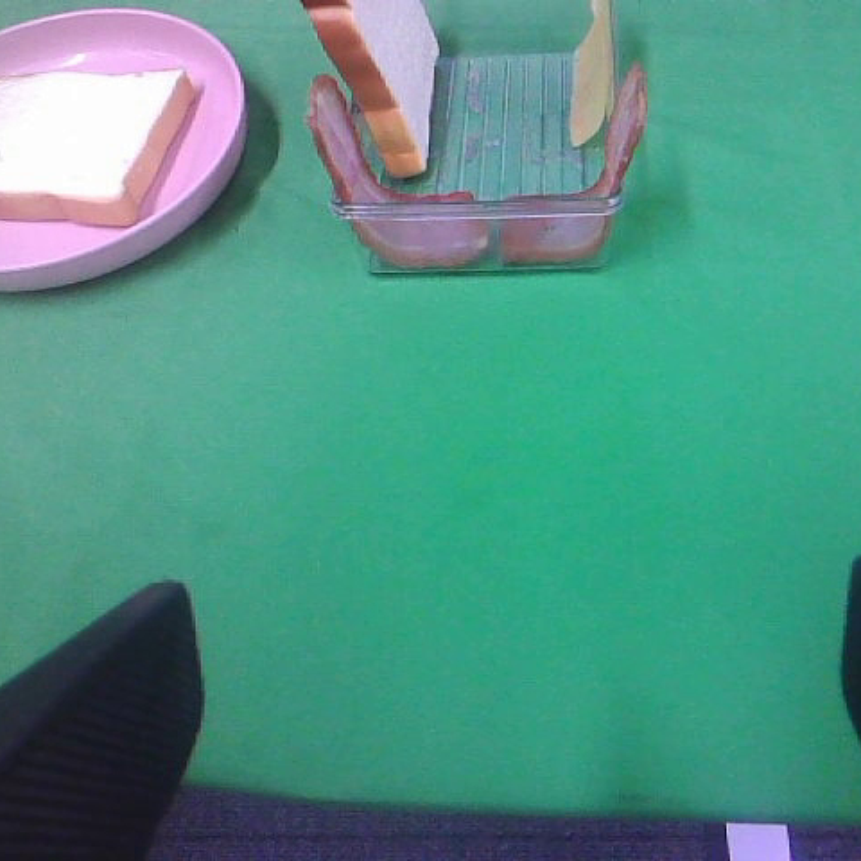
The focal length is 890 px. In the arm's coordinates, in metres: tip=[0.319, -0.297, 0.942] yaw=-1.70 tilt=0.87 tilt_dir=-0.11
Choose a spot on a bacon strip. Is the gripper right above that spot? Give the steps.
Bacon strip: at (429, 243)
Where the gripper would land: (504, 791)
Gap right in the image ≈ -0.034 m
Gap up in the image ≈ 0.236 m
Image right, in the arm's axes = (cos(yaw), sin(yaw)) = (cos(-1.70), sin(-1.70)) = (-0.129, -0.992)
Image up, in the arm's axes = (-sin(yaw), cos(yaw)) = (0.992, -0.129)
Move = gap right × image right + gap up × image up = -0.034 × (-0.129, -0.992) + 0.236 × (0.992, -0.129) = (0.238, 0.003) m
New position = tip + move = (0.319, -0.297) + (0.238, 0.003) = (0.557, -0.294) m
Length of the move = √(0.238² + 0.003²) = 0.238 m
Lined up (within 0.02 m)? 0.238 ≥ 0.02, so no
